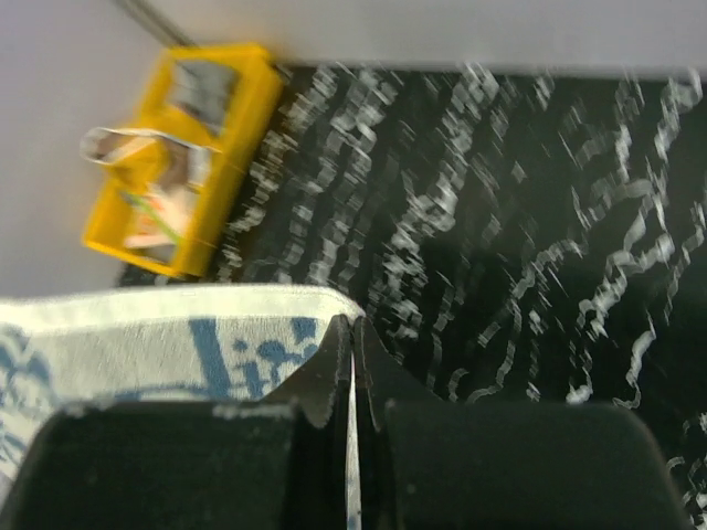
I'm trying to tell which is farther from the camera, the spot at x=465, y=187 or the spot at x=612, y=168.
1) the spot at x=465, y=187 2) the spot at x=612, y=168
1) the spot at x=465, y=187
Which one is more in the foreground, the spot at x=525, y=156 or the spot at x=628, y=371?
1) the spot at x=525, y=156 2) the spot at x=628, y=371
2) the spot at x=628, y=371
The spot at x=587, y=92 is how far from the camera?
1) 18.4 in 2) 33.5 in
1) 18.4 in
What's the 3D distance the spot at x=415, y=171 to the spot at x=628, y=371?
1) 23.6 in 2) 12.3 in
2) 12.3 in
